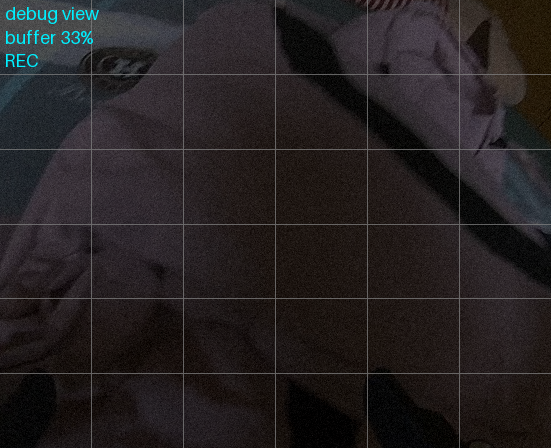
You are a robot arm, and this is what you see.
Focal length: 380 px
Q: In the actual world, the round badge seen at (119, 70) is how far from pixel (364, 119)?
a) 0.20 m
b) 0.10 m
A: a
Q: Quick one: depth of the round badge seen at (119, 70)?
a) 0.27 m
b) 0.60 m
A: a
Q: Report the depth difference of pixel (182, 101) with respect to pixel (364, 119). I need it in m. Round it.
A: -0.04 m
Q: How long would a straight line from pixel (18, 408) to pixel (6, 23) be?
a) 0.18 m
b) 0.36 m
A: b
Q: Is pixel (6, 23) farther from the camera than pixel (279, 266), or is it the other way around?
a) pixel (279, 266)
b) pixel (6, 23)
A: b
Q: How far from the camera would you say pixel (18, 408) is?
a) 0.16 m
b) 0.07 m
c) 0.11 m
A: b
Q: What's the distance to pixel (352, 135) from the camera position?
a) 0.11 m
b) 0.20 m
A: b
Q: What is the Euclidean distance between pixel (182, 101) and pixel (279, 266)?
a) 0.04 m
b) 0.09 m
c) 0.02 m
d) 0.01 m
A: b
